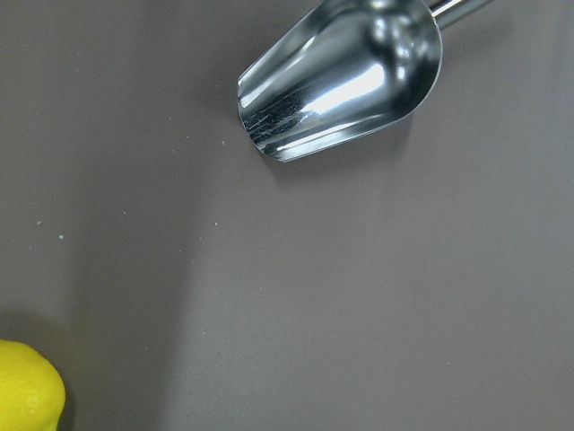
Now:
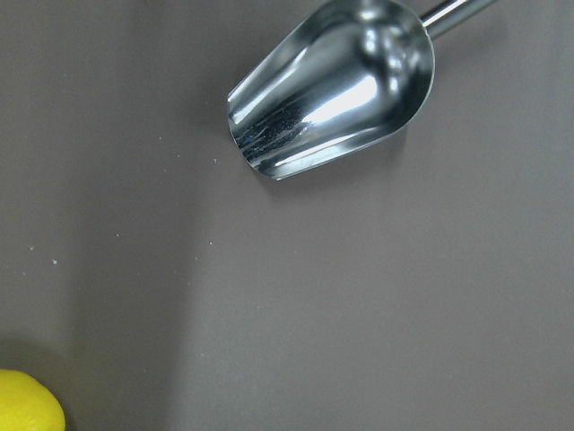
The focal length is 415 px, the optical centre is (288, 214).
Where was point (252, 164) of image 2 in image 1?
[259, 147]
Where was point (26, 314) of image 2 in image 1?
[30, 287]
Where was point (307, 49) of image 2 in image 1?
[316, 37]
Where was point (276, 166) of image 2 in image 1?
[283, 149]
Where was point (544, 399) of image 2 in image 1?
[539, 391]
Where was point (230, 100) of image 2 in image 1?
[239, 83]
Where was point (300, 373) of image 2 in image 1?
[298, 355]
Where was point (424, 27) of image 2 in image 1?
[433, 17]
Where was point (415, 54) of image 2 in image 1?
[423, 43]
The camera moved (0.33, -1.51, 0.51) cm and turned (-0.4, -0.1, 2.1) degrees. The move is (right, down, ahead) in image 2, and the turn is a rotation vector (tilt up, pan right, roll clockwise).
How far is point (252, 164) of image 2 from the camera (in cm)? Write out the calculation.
Match in image 1: (259, 147)
Lens distortion: small
With the camera's turn undone = (259, 147) rotated by (0.4, 0.1, -2.1) degrees = (257, 145)
Disparity in y = 145 − 164 = -19 px
Pixels from centre = 145 − 214 = -69 px
Depth = (focal length × move down − pixels from centre × move ahead) ÷ disparity = (415 × (-1.51) − (-69) × 0.51) ÷ (-19) = (-626.65 − (-35.19)) ÷ (-19) = -591.46 ÷ (-19) = 31.1 cm
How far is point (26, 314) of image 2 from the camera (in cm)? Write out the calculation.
Match in image 1: (30, 287)
Lens distortion: small
With the camera's turn undone = (30, 287) rotated by (0.4, 0.1, -2.1) degrees = (34, 293)
Disparity in y = 293 − 314 = -21 px
Pixels from centre = 293 − 214 = 79 px
Depth = (focal length × move down − pixels from centre × move ahead) ÷ disparity = (415 × (-1.51) − 79 × 0.51) ÷ (-21) = (-626.65 − 40.29) ÷ (-21) = -666.94 ÷ (-21) = 31.8 cm
